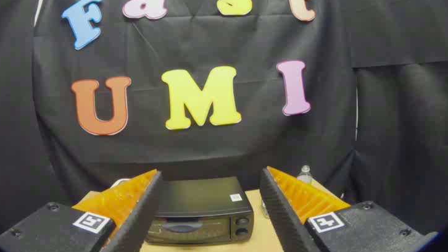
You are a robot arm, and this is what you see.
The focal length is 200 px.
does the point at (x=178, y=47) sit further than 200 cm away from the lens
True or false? false
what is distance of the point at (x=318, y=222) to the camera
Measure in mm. 73 mm, roughly.
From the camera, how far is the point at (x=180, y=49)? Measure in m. 0.879 m, roughly.
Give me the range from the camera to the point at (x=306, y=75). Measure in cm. It's roughly 96.4 cm from the lens.
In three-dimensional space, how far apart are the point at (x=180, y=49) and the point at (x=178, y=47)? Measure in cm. About 2.1 cm apart.
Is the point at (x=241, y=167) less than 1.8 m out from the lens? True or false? true
